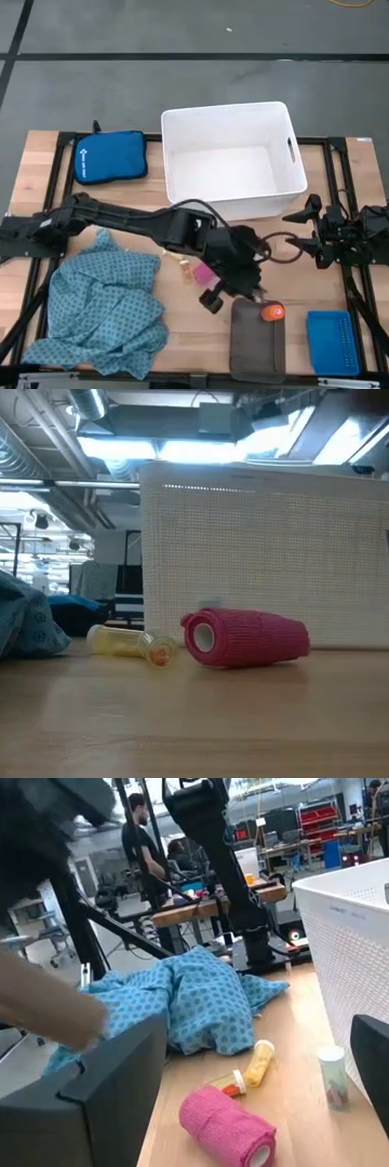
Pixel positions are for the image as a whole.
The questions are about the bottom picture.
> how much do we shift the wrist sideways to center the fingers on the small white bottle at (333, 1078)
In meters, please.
0.088 meters to the right or so.
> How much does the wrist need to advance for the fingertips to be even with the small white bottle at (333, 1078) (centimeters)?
Something like 18.5 centimeters.
